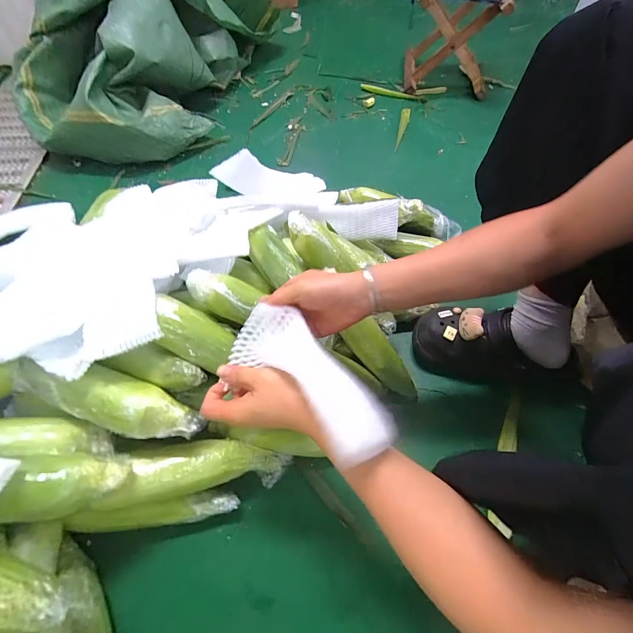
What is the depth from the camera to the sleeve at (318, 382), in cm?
32.3
